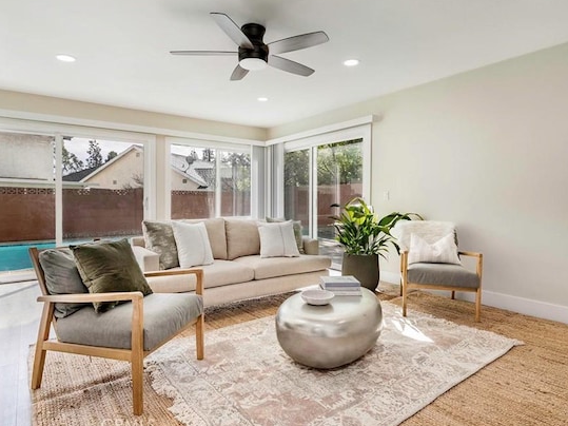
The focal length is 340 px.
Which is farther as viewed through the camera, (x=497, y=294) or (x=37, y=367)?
(x=497, y=294)

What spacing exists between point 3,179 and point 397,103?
5307mm

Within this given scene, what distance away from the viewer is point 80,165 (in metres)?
4.97

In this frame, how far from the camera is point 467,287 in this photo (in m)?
3.03

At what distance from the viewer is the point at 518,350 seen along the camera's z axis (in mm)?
2483

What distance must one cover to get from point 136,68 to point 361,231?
9.92 feet

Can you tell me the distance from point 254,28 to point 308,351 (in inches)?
94.3

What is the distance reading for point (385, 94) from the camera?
14.8 ft

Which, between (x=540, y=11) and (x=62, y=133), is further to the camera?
(x=62, y=133)

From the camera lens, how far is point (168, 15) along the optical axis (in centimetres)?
254

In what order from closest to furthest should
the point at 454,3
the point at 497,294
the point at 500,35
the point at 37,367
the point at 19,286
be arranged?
the point at 37,367 → the point at 454,3 → the point at 500,35 → the point at 497,294 → the point at 19,286

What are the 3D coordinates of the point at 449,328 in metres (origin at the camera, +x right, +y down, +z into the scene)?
(1.39, 0.97, 2.86)

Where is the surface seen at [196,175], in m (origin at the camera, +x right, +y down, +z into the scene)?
(-1.58, -0.68, 6.11)

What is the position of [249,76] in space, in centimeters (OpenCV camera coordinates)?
(-40, -156, 385)

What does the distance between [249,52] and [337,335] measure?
212 cm

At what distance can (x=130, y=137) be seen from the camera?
526 centimetres

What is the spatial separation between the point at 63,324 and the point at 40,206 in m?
3.63

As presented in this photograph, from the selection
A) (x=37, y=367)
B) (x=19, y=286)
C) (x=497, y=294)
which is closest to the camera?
(x=37, y=367)

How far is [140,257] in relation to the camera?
2.93 metres

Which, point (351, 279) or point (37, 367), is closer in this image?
point (37, 367)

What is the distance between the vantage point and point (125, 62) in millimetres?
3426

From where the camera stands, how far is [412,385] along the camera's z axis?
6.53ft

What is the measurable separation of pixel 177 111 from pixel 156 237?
9.35ft
